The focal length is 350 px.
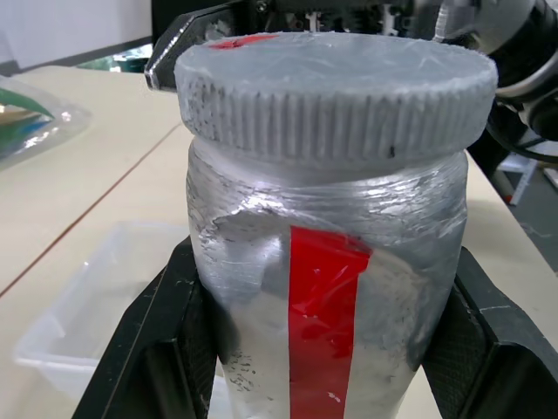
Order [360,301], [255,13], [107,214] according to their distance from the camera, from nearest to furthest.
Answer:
[360,301] → [255,13] → [107,214]

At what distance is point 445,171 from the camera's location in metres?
0.057

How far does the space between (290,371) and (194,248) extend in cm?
3.0

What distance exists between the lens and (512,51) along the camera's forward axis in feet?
0.678

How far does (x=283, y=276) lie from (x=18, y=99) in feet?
1.453

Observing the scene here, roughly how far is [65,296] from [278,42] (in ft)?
0.676

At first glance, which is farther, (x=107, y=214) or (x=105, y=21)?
(x=105, y=21)

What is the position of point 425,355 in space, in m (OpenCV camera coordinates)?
(0.032, 0.032, 0.075)

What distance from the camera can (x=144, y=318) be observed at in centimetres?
6.2

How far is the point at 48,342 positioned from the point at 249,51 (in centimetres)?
19.9

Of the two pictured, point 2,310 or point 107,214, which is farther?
point 107,214

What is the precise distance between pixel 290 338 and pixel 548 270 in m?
0.304

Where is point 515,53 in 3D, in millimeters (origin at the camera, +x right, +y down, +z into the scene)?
(145, -96, 207)

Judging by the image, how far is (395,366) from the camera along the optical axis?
0.067 metres

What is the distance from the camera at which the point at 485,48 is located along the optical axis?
0.207 meters

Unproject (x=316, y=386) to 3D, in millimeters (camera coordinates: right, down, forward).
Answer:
(7, 35, 68)

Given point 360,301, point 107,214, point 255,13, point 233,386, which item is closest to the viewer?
point 360,301

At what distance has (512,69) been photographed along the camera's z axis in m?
0.216

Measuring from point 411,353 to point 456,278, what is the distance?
0.017m

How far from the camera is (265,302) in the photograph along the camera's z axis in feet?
0.199

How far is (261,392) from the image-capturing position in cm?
7.4

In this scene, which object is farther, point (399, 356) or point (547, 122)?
point (547, 122)

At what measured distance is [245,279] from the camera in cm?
6.1
